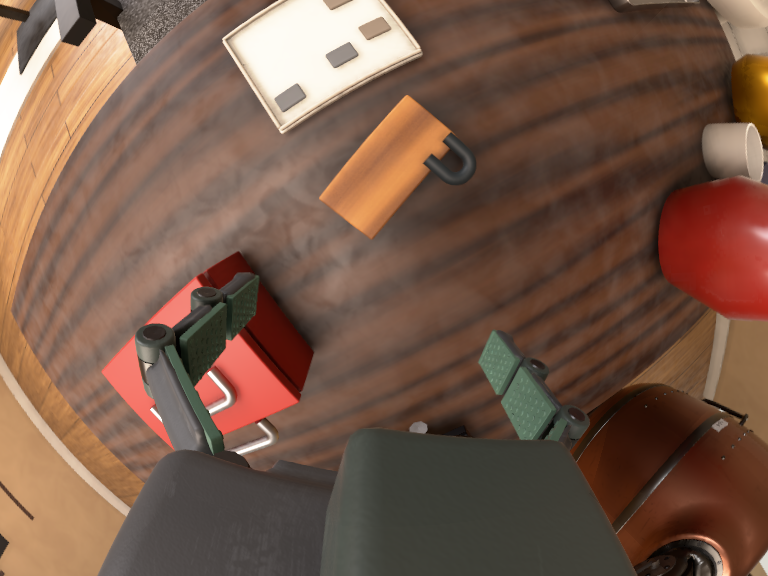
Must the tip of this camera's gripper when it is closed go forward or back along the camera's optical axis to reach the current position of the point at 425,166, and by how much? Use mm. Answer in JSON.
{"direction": "forward", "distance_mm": 72}

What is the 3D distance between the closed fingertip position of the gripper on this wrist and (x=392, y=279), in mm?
137

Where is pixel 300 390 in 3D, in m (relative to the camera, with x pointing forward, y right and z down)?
(0.265, -0.078, 0.096)

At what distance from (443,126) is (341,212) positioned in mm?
116

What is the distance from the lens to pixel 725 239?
16.5 centimetres

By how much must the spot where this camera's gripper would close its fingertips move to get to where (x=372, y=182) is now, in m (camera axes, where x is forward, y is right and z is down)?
(0.076, -0.005, -0.109)

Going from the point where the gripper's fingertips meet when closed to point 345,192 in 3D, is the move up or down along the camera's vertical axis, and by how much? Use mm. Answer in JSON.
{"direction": "up", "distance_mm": 101}

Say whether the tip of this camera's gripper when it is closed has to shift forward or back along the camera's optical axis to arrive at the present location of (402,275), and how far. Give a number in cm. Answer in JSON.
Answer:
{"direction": "forward", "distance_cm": 13.3}

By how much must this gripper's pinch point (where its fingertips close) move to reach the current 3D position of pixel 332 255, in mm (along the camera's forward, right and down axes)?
(123, -46, -52)

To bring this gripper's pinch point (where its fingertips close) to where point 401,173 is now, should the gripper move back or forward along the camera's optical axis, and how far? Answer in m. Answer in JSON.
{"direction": "forward", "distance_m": 0.074}

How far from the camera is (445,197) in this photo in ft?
0.912

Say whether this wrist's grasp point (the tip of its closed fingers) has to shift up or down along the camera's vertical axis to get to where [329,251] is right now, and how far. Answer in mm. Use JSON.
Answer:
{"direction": "up", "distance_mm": 56}

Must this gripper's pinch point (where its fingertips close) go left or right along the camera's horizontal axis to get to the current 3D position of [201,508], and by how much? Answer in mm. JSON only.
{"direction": "left", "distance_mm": 22}

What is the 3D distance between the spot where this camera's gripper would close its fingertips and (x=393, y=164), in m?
0.144

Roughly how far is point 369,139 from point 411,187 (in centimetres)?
5.5

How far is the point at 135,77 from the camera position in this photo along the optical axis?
208mm

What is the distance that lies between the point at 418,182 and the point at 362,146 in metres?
0.057

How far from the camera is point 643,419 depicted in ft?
1.159

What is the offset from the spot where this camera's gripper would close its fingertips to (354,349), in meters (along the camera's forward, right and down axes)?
(0.160, -0.028, 0.048)

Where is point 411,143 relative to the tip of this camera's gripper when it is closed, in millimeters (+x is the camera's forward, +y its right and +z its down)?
(65, 28, -142)
